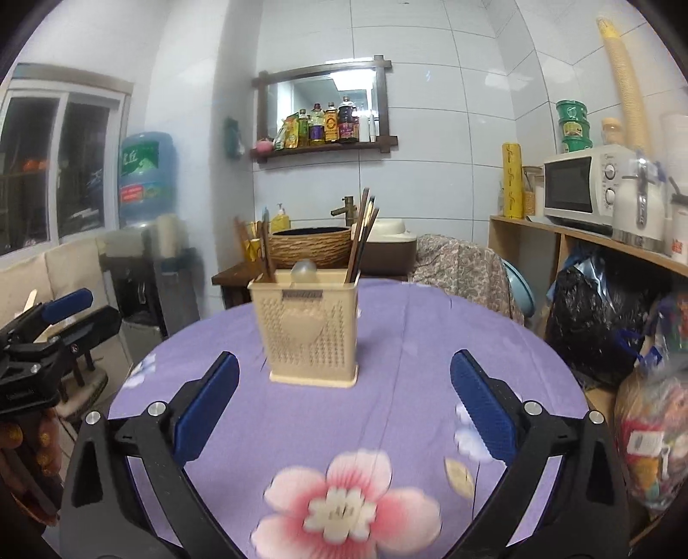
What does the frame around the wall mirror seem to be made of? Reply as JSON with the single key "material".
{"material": "wood"}

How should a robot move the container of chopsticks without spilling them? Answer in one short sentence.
Grip it firmly by its sides and keep it upright while moving it slowly.

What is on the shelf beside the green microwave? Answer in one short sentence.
The microwave is white, not green, and a kettle or jug-like container stands beside it.

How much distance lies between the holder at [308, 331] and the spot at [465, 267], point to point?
708 millimetres

